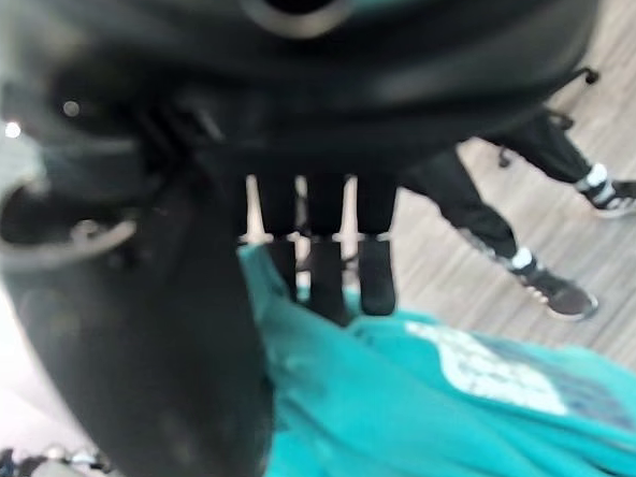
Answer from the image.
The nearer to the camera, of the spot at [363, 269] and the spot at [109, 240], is the spot at [109, 240].
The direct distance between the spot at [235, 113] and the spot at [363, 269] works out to 0.091 m.
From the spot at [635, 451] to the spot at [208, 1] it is 0.191 m.
